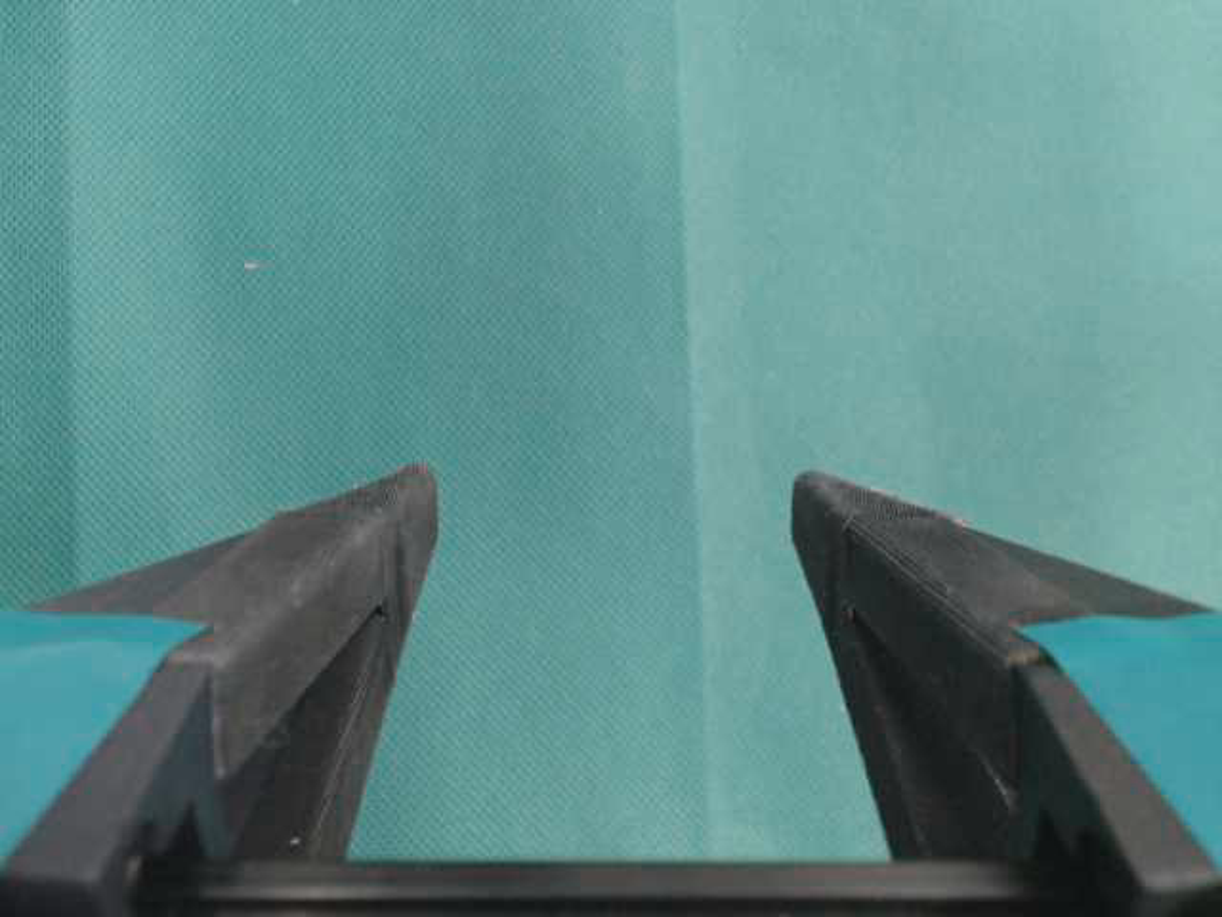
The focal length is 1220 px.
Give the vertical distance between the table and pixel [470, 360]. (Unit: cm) Its height is 0.0 centimeters.
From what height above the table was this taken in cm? It's 23.8 centimeters up.
